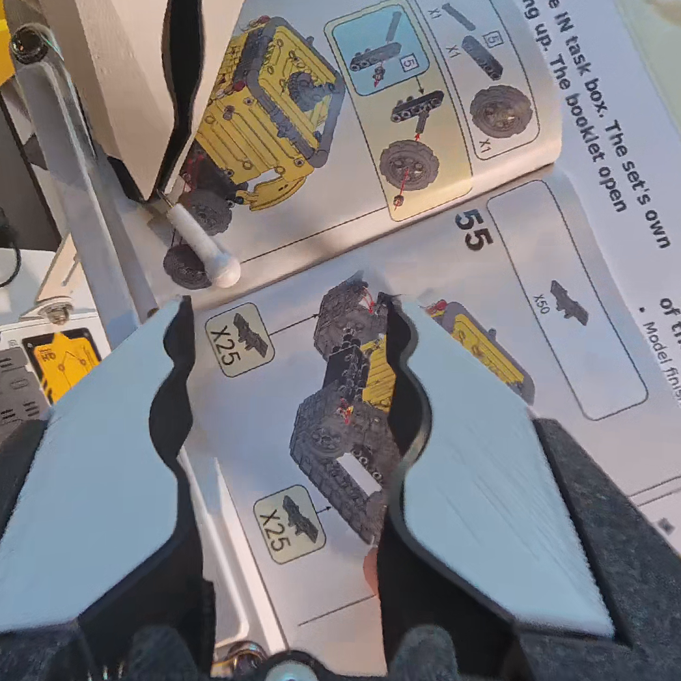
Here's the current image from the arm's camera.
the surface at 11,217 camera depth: 31.5 centimetres
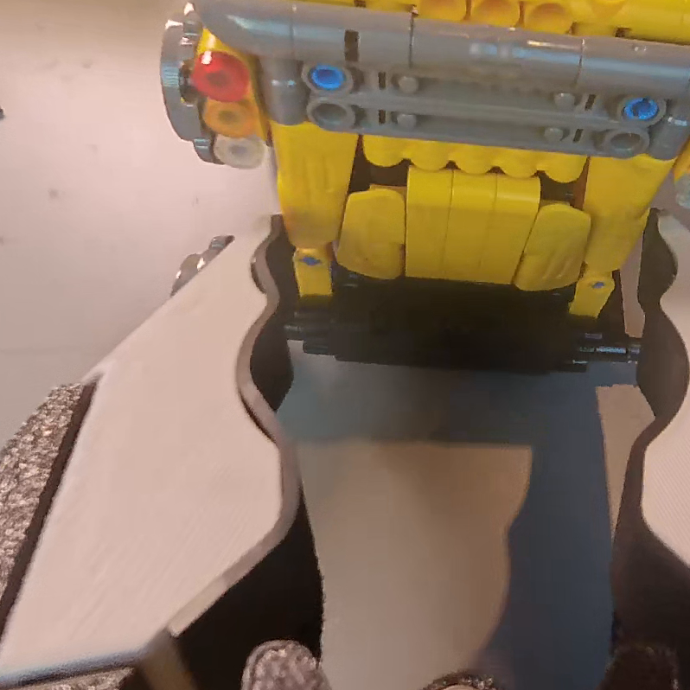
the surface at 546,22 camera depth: 9.3 centimetres
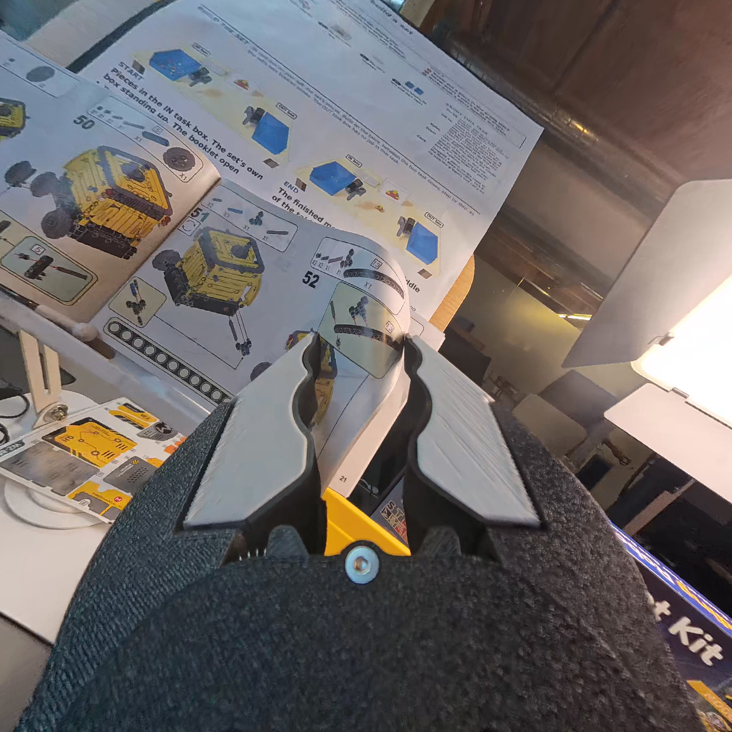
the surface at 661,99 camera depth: 248.1 centimetres
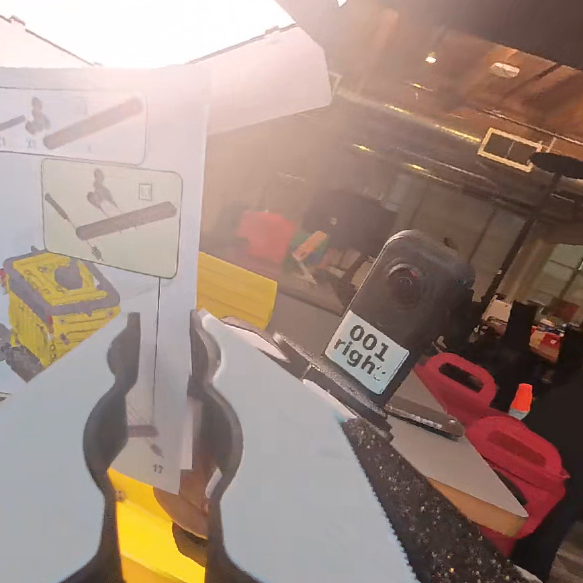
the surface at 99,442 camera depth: 8.7 centimetres
